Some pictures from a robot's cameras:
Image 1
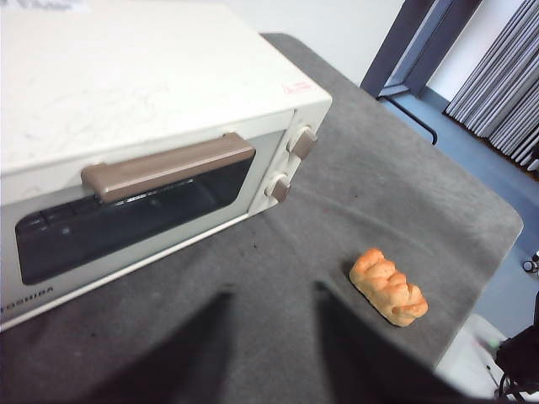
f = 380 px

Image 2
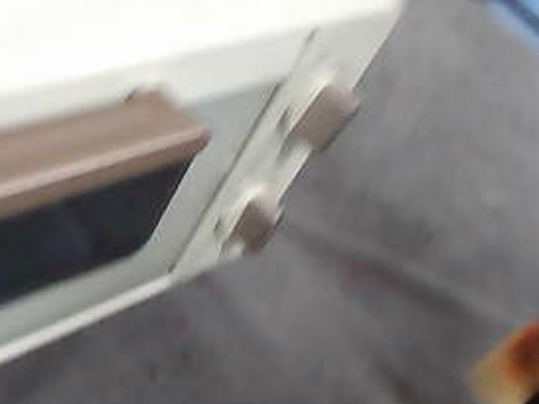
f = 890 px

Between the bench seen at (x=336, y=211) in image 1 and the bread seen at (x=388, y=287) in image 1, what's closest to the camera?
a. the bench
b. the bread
b
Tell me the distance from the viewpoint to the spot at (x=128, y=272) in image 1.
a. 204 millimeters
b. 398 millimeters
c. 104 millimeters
b
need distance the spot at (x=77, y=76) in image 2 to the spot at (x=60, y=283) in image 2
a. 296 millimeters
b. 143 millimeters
b
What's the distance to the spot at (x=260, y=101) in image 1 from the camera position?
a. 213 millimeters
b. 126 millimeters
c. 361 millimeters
c
